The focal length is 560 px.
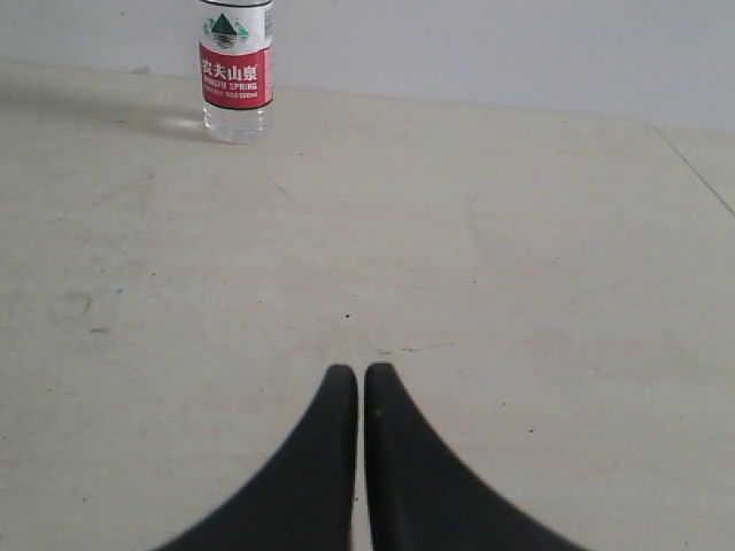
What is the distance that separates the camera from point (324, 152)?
1.783 feet

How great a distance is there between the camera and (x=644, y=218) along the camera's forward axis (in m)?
0.502

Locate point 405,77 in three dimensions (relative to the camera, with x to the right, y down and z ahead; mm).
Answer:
(46, -201, 651)

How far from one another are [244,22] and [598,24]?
1.251 feet

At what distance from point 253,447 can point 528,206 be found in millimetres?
325

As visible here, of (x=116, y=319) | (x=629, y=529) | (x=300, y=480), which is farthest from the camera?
(x=116, y=319)

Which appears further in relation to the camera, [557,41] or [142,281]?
[557,41]

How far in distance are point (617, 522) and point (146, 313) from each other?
28.0 centimetres

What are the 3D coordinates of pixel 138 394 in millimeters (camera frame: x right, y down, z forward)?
(-120, 75, 301)

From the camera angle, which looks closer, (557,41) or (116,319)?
(116,319)

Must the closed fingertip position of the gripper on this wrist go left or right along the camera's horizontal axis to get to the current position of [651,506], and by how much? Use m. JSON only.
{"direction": "right", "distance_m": 0.138}

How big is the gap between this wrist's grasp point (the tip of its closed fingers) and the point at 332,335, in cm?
23.1

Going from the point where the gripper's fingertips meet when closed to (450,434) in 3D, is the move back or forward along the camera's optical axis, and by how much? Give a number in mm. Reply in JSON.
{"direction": "forward", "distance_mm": 181}

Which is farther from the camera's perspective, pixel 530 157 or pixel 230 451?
pixel 530 157

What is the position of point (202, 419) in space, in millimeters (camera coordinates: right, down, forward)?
(-84, 86, 293)

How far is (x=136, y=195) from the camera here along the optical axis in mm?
450

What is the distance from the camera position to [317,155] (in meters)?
0.536

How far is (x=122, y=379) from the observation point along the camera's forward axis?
30.8 centimetres

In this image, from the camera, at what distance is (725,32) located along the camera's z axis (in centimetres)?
61.9

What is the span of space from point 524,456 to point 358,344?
0.365 feet

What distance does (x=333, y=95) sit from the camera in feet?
2.154

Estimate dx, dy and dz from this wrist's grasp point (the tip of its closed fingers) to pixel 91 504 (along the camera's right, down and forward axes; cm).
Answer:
(-12.3, 7.8, 13.2)

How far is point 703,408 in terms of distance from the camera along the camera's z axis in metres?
0.334

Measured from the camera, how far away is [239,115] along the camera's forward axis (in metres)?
0.524

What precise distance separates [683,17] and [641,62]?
0.189 ft

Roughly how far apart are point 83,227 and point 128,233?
31 millimetres

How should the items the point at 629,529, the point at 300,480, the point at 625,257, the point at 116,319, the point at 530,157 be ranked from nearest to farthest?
1. the point at 300,480
2. the point at 629,529
3. the point at 116,319
4. the point at 625,257
5. the point at 530,157
